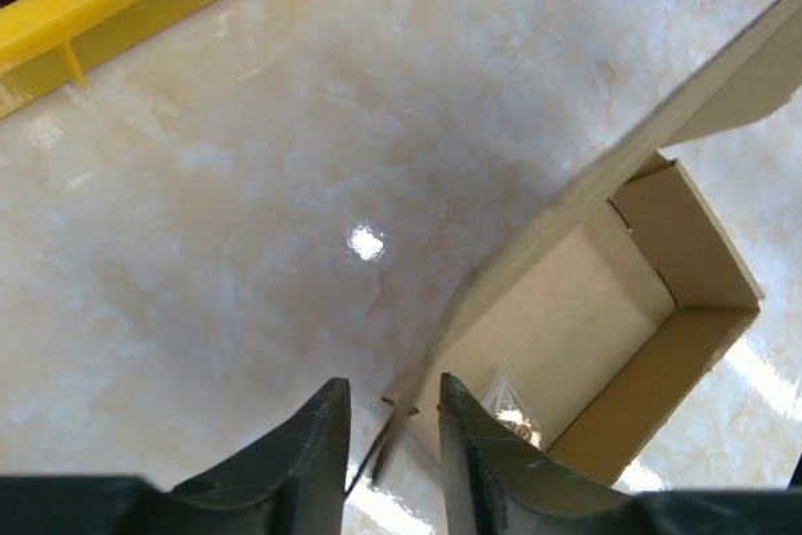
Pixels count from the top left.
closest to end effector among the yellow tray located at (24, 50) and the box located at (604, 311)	The yellow tray
